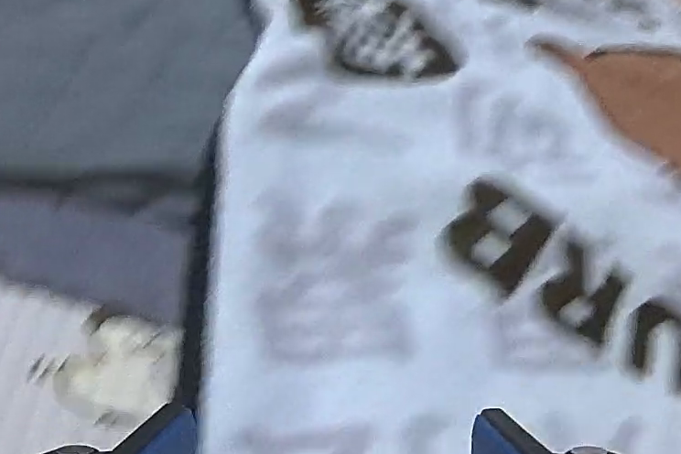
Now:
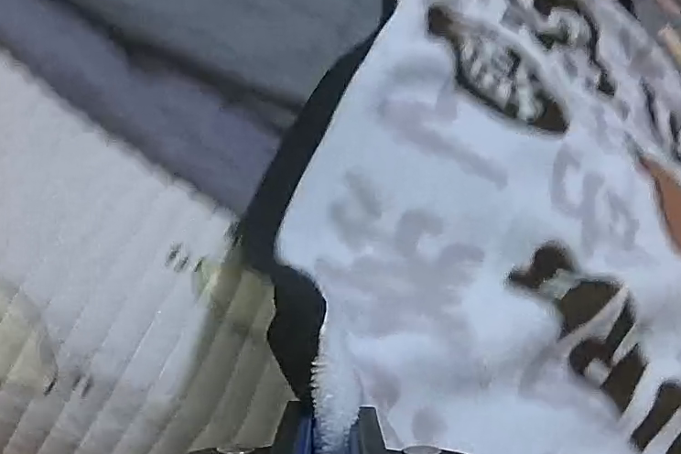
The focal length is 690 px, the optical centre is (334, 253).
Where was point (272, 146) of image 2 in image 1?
[119, 222]
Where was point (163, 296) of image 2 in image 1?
[32, 409]
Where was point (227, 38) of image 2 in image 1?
[42, 136]
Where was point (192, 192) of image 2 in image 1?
[48, 297]
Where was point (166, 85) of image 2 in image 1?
out of view
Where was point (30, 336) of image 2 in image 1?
out of view
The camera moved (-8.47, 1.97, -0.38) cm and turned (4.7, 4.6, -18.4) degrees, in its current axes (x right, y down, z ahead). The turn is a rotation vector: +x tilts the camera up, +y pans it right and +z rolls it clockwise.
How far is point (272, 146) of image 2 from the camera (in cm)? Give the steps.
Same point in image 1: (119, 222)
Lens distortion: too large to triangulate
Depth ≈ 27.2 cm
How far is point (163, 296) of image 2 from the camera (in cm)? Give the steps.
Same point in image 1: (32, 409)
Lens distortion: too large to triangulate
Depth ≈ 21.3 cm
